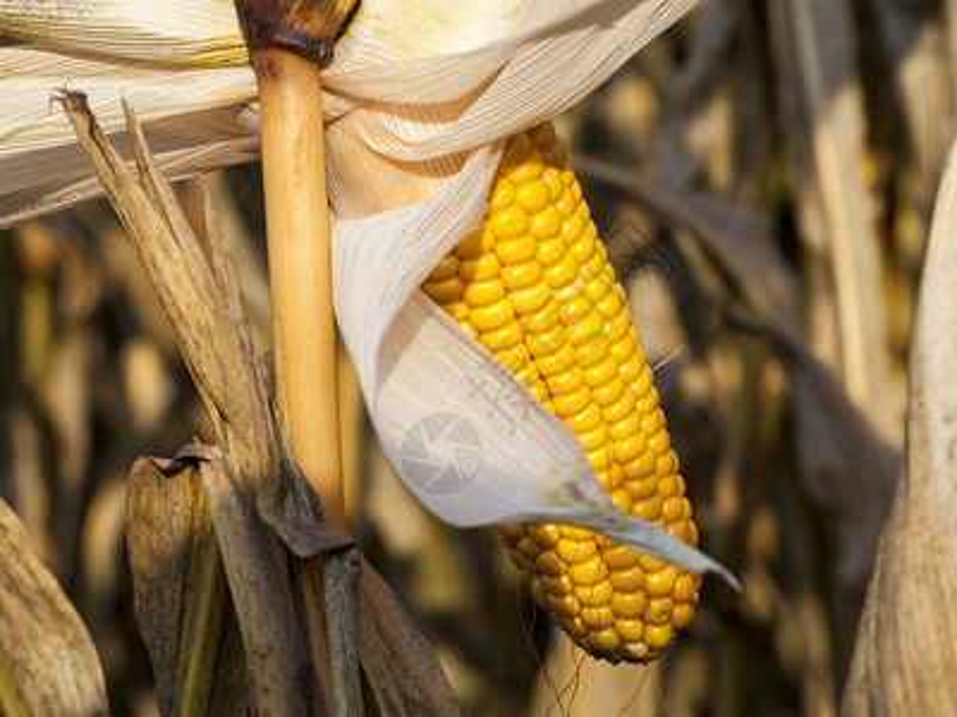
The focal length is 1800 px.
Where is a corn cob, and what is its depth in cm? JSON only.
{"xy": [582, 385], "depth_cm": 55.6}
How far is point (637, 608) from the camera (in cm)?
57.5
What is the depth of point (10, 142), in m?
0.570
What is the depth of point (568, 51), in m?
0.550
